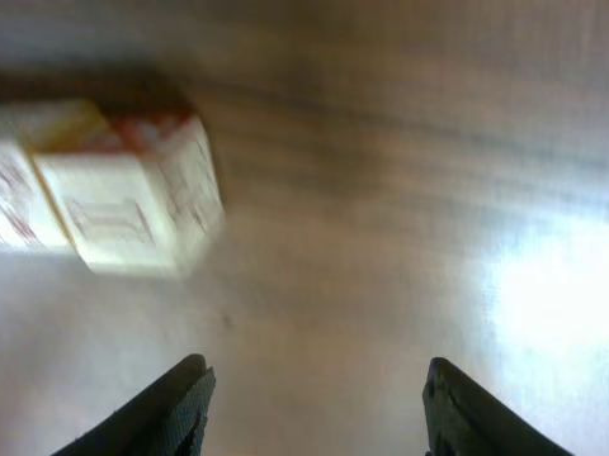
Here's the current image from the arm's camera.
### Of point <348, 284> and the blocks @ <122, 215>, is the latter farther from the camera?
No

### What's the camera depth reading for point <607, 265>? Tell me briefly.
From the viewpoint of this photo, point <607, 265> is 5 inches away.

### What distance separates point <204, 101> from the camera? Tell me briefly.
Point <204, 101> lies at roughly 5 inches from the camera.

